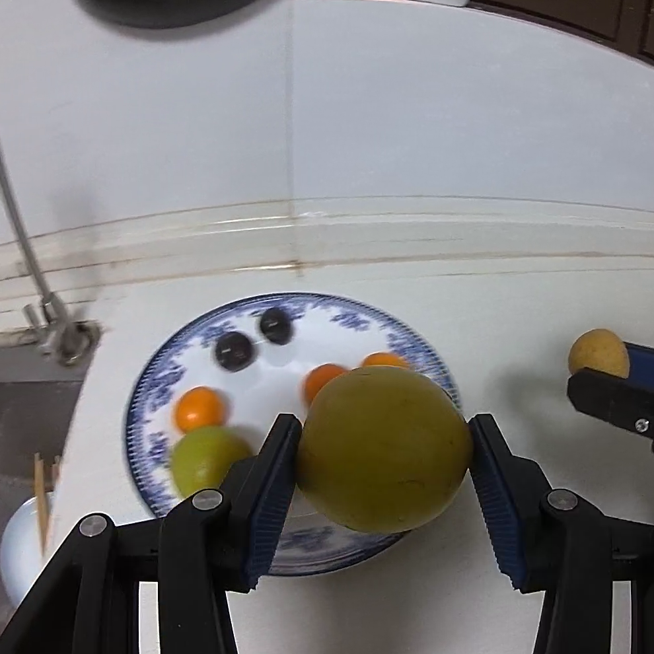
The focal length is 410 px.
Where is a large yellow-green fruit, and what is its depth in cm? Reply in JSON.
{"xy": [386, 447], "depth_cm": 9.3}
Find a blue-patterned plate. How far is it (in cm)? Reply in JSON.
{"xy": [342, 331], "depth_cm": 30.7}
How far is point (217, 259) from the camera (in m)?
0.356
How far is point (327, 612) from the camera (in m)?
0.162
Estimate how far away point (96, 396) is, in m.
0.243
